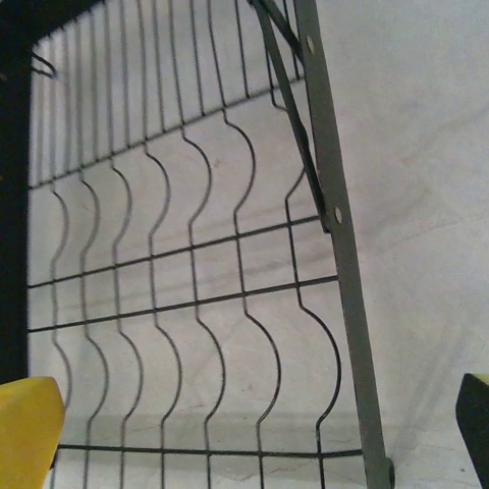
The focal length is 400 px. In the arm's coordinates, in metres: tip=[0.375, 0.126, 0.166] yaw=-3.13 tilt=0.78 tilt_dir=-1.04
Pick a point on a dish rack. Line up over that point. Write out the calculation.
Dish rack: at (157, 236)
Where the gripper would land: (367, 358)
Error right in the picture: about -0.162 m
Error up in the picture: about 0.086 m
Picture right, in the arm's axes = (cos(yaw), sin(yaw)) = (cos(-3.13), sin(-3.13)) = (-1.000, -0.012)
Picture up, in the arm's axes = (-sin(yaw), cos(yaw)) = (0.012, -1.000)
Move = error right * picture right + error up * picture up = -0.162 * (-1.000, -0.012) + 0.086 * (0.012, -1.000) = (0.163, -0.084) m
Target = tip + move = (0.375, 0.126) + (0.163, -0.084) = (0.538, 0.042) m
Distance to move = sqrt(0.163^2 + (-0.084)^2) = 0.183 m
Lined up to begin with (within 0.02 m)? 0.183 >= 0.02, so no
